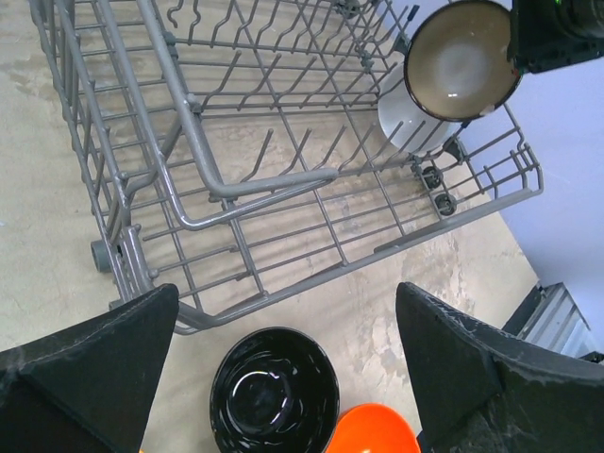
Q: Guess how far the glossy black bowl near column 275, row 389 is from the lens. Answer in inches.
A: That's 13.1in.
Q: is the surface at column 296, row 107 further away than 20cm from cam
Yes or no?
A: Yes
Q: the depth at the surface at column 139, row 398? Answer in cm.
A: Looks like 11.2cm.
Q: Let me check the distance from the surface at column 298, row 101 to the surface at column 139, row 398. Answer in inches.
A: Looks like 18.0in.
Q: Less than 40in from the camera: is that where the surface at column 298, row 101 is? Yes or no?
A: Yes
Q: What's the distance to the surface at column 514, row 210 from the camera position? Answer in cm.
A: That's 70.1cm.
